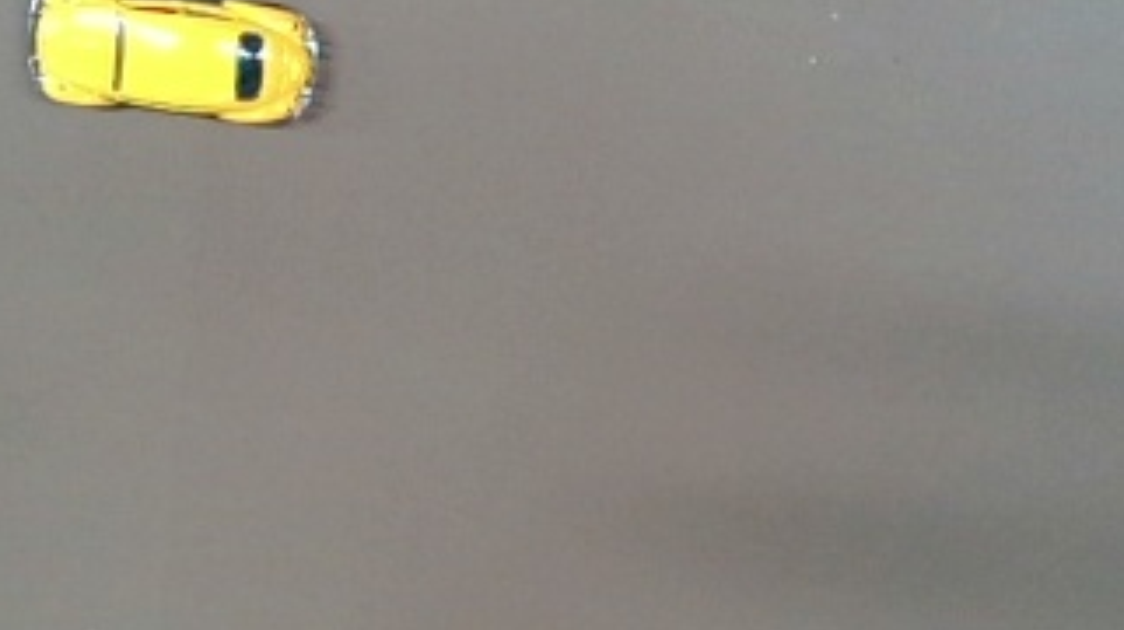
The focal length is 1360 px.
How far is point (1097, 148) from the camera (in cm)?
54.8
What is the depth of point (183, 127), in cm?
55.1
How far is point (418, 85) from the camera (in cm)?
54.5
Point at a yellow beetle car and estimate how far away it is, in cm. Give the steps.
Pixel: (110, 47)
Edges: (29, 37), (322, 69)
Span in the image = √((322 − 29)² + (69 − 37)²) = 295 px
Actual span ≈ 11.2 cm
Distance from the camera = focal length × actual span / span in the image = 1360 × 11.2 / 295 = 51.6 cm
